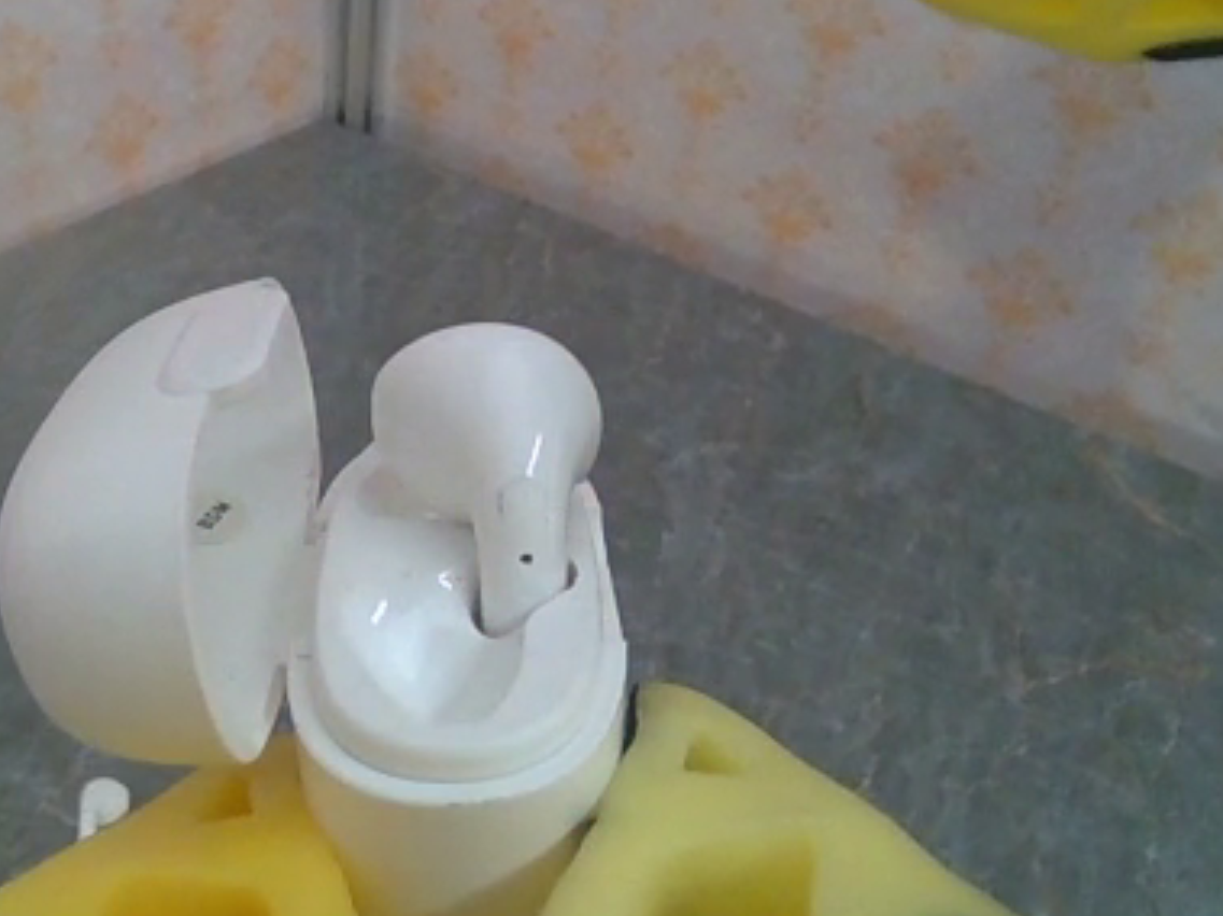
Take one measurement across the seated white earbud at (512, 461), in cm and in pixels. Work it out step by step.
True size ≈ 1.6 cm
Edge pixels: (436, 333), (566, 552)
Size in the image = sqrt((566 - 436)^2 + (552 - 333)^2) = 255 px
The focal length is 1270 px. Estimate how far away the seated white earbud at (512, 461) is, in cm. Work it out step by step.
Depth = focal length * true size / size in the image = 1270 * 1.6 / 255 = 8.0 cm
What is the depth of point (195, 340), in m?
0.085
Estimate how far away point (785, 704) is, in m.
0.496
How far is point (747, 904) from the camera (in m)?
0.069
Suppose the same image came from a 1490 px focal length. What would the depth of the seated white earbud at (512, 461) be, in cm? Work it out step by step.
Depth = focal length * true size / size in the image = 1490 * 1.6 / 255 = 9.3 cm
